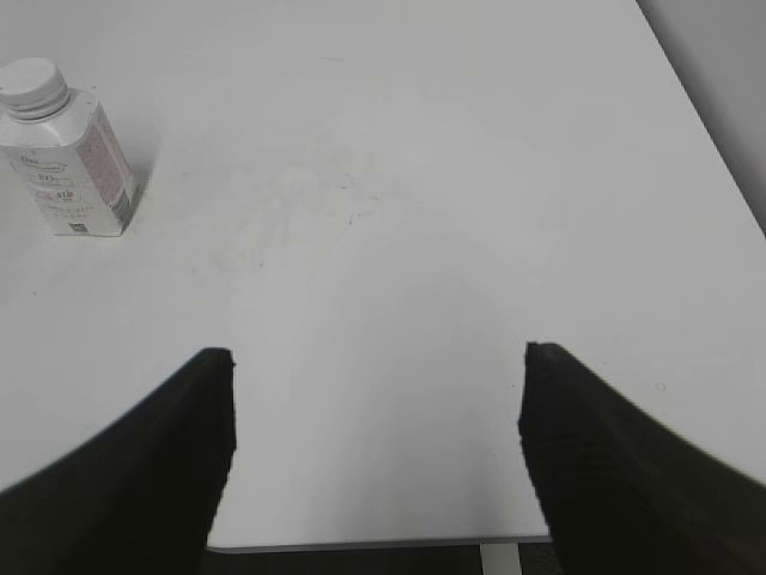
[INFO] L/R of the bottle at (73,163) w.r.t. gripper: Left.
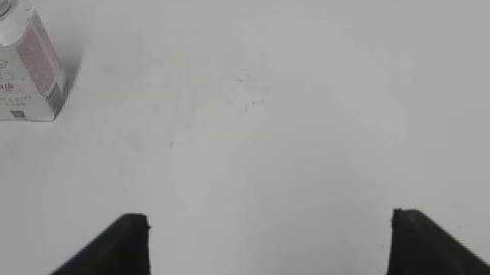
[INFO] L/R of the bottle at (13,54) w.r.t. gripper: Left.
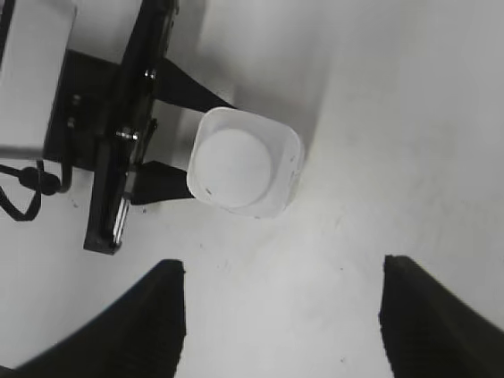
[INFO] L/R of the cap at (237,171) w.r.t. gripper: Left.
